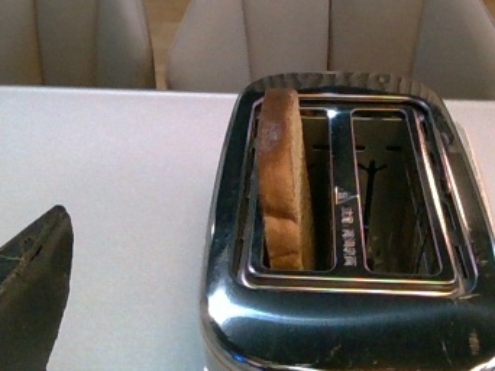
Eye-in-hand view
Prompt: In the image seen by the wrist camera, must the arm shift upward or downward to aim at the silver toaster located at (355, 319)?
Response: Direction: down.

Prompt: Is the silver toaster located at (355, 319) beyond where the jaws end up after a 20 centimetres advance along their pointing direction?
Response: nope

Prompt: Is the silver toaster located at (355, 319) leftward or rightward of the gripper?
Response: Right, I think.

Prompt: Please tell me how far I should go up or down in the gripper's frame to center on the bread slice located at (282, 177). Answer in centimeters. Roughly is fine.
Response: Shift 12 centimetres down.

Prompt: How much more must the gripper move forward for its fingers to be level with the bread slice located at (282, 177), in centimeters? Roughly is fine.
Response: I'd say 17 centimetres.

